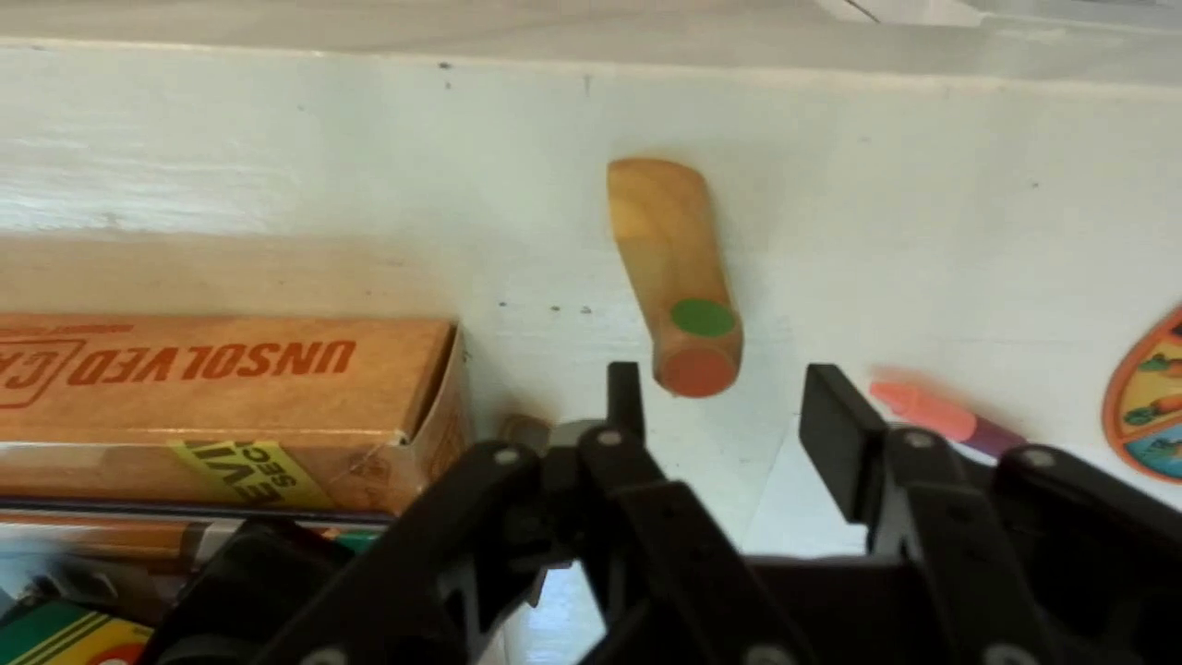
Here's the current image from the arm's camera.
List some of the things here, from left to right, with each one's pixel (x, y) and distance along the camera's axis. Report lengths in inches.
- brown cardboard box: [362, 415]; 6.8 in
- wooden peg: [664, 235]; 6.6 in

